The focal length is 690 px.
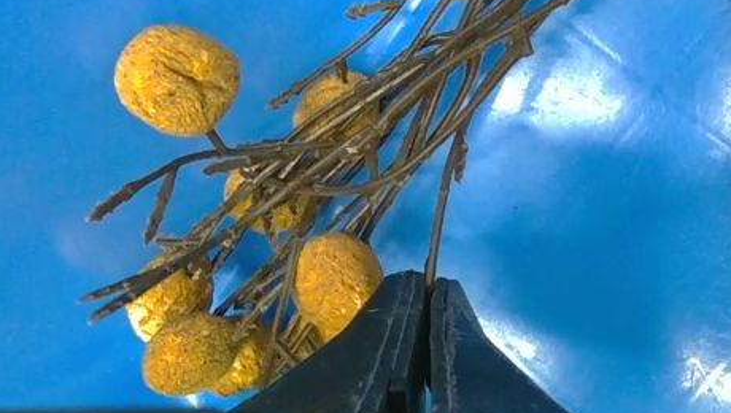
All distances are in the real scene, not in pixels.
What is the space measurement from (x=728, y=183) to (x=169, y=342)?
0.134m

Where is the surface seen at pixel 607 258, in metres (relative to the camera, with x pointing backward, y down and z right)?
(-0.165, 0.013, 0.060)

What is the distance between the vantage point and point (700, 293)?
158 mm

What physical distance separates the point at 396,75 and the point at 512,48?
28mm

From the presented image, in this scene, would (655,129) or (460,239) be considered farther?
(460,239)

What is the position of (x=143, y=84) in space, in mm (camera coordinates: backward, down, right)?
(-123, -21, -37)

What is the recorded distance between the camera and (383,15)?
17.4 cm

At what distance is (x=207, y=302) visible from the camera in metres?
0.182

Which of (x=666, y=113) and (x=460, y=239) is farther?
(x=460, y=239)

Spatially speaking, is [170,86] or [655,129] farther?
[655,129]

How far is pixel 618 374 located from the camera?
0.169 metres

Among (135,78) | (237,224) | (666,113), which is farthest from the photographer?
(237,224)

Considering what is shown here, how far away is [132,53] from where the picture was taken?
0.123 m

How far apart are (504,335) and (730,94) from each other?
8.2cm

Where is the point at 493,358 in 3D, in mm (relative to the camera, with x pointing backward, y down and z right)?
(-94, 21, 18)

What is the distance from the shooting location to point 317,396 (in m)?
0.083

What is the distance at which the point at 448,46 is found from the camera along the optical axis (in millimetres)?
162

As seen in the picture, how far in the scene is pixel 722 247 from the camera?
15.4 centimetres

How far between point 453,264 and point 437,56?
5.5cm

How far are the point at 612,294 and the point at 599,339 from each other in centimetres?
1.2

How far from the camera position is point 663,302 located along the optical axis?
16.2 centimetres

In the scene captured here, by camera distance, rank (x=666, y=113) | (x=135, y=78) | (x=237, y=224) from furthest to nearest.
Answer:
(x=237, y=224) > (x=666, y=113) > (x=135, y=78)

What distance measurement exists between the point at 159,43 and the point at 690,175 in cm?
11.7
